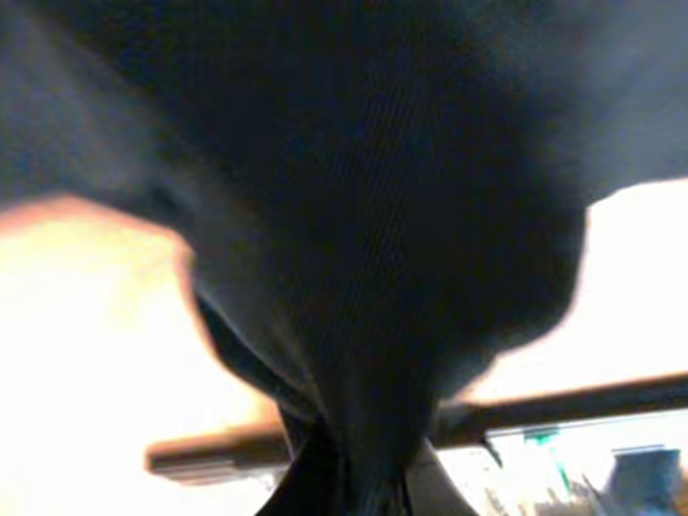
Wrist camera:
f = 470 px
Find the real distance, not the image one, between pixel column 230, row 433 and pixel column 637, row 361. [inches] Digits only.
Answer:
10.6
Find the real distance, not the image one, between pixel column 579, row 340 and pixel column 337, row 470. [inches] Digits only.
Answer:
8.6
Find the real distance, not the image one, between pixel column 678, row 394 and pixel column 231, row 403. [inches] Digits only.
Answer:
11.0
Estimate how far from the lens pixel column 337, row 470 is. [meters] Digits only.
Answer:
0.065
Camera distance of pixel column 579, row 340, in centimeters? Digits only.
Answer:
24.1
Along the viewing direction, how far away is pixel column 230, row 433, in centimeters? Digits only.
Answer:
33.6
